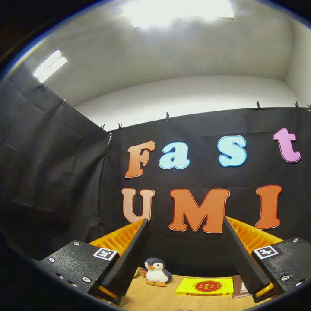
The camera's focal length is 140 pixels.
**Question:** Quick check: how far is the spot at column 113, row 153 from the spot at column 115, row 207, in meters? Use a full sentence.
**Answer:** The actual distance between the spot at column 113, row 153 and the spot at column 115, row 207 is close to 0.597 meters.

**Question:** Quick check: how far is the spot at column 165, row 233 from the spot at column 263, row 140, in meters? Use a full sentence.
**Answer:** The actual distance between the spot at column 165, row 233 and the spot at column 263, row 140 is close to 0.953 meters.

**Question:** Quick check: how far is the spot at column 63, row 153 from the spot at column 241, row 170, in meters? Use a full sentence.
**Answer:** The actual distance between the spot at column 63, row 153 and the spot at column 241, row 170 is close to 1.388 meters.

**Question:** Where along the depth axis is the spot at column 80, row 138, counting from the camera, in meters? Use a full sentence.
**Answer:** The camera is separated from the spot at column 80, row 138 by 1.279 meters.

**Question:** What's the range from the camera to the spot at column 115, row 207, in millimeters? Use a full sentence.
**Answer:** From where the picture was taken, the spot at column 115, row 207 is about 1088 millimeters away.

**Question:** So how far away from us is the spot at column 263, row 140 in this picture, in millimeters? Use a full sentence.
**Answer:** From the viewpoint of this photo, the spot at column 263, row 140 is 721 millimeters away.

